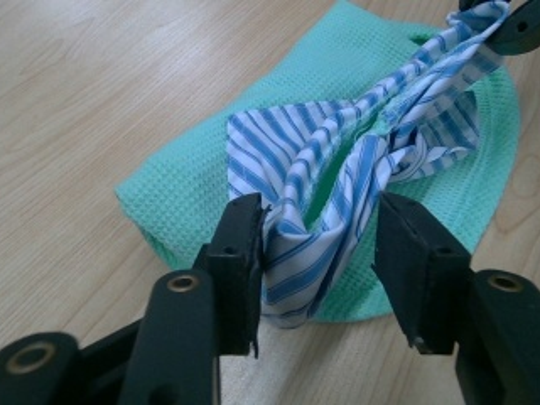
the point at [424, 373]-to-point at [22, 289] depth gap (m) = 0.036
the point at [232, 48] range from camera (m) = 0.221
Euclidean the point at [22, 289]–the point at [232, 48] (m) = 0.167
more distant of the point at [417, 56] / the point at [27, 93] = point at [27, 93]
the point at [458, 24] camera depth (m) = 0.129
the point at [259, 188] depth value (m) = 0.127
